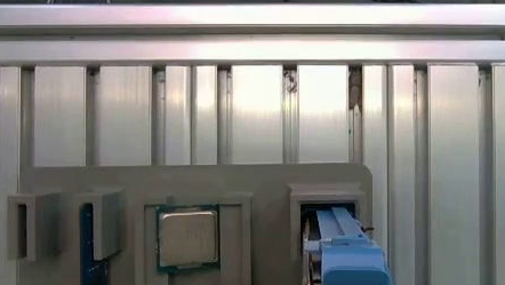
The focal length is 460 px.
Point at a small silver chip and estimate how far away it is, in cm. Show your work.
Location: (186, 229)
Edges: (187, 208), (187, 267)
Apparent span = 267 - 208 = 59 px
Real span ~ 3.3 cm
Distance = focal length * real span / apparent span = 460 * 3.3 / 59 = 25.7 cm
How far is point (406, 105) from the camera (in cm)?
27.9
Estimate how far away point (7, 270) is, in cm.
27.2
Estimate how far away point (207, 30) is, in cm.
27.8
